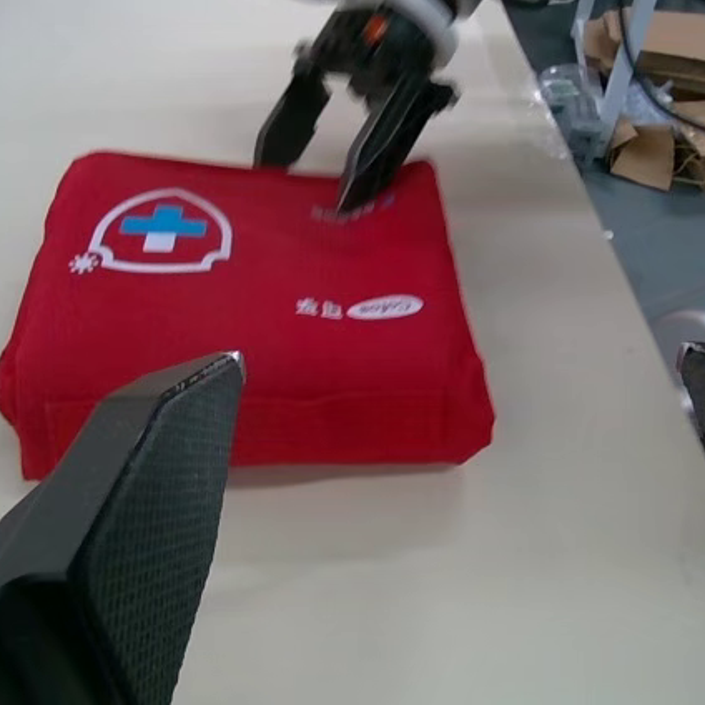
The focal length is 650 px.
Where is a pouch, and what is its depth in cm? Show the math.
Location: (245, 308)
Endpoints: (16, 317), (463, 300)
Apparent size = sqrt((463 - 16)^2 + (317 - 300)^2) = 447 px
True size ≈ 16.8 cm
Distance = focal length * true size / apparent size = 650 * 16.8 / 447 = 24.4 cm
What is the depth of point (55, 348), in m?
0.23
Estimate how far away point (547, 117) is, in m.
0.44
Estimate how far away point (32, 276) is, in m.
0.25
